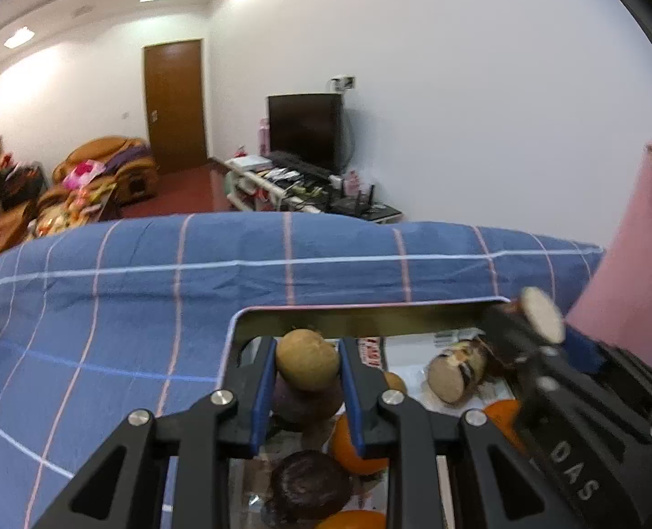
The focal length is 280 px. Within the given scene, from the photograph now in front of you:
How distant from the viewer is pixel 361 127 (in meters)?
1.336

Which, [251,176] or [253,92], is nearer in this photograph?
[251,176]

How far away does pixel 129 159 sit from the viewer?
2.443m

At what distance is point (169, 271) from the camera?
197 mm

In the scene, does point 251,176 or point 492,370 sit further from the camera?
point 251,176

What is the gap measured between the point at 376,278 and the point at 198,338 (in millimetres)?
141

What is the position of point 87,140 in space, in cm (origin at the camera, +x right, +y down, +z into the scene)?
(-315.9, -175.0, 242.3)

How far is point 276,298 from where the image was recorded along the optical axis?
0.657 ft

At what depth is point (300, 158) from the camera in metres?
1.628

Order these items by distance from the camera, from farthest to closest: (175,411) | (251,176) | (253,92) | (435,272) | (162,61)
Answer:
(162,61) > (253,92) > (251,176) > (435,272) > (175,411)

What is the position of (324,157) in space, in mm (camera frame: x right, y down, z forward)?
(-4, -590, 1447)

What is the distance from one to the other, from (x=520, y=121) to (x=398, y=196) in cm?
70.9

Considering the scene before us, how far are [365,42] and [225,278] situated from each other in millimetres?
1487

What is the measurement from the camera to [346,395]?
0.089 meters

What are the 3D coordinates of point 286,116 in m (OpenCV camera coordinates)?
(-0.237, -0.951, 1.590)

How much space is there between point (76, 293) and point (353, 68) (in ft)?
5.113

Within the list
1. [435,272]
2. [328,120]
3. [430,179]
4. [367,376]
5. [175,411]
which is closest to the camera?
[367,376]

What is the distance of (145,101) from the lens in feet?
9.012

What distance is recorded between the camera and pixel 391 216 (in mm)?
1272

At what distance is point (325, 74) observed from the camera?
1409 mm

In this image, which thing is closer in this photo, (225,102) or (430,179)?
(430,179)

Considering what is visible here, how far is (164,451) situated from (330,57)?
179.5cm

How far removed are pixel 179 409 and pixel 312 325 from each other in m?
0.105
